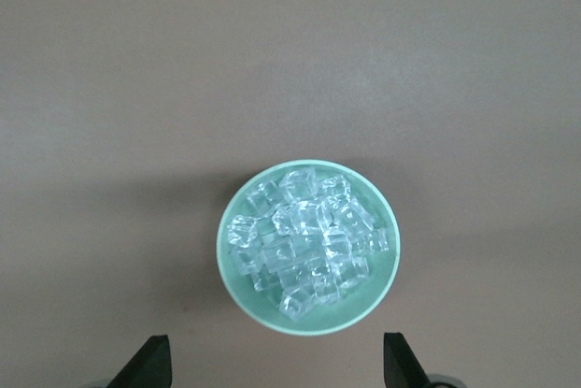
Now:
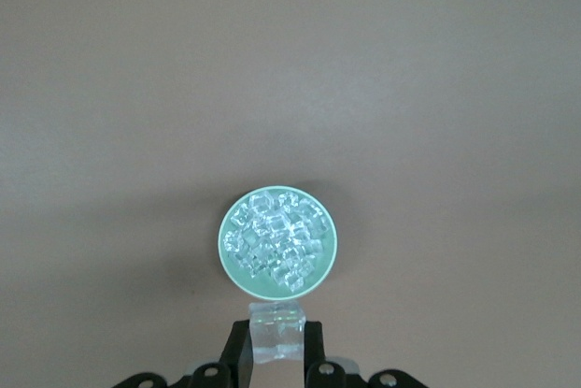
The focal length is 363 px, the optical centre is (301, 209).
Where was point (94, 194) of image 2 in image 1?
[47, 160]
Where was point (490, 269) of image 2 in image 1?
out of view
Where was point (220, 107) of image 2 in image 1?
[235, 40]
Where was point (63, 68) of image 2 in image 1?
out of view
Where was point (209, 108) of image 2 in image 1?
[219, 40]
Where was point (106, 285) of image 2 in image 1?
[62, 290]
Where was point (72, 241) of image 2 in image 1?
[15, 225]
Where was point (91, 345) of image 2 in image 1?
[38, 371]
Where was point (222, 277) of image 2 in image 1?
[225, 289]
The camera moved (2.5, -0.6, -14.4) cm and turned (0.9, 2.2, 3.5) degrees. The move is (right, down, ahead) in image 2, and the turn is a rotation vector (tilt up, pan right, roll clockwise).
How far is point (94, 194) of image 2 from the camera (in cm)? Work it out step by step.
In image 1: (47, 160)
Lens distortion: small
With the camera's turn undone = (47, 160) rotated by (-0.9, -2.2, -3.5) degrees = (24, 181)
Shift in x = 24 - 94 = -70 px
Pixels from centre = 24 - 301 = -277 px
Depth = (focal length · move right - pixels from centre · move ahead) / shift = (363 · 2.5 - (-277) · (-14.4)) / (-70) = (907.5 - 3988.8) / (-70) = -3081.3 / (-70) = 44.0 cm
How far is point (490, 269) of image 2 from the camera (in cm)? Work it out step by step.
In image 1: out of view, so can't triangulate
Depth ≈ 48.2 cm
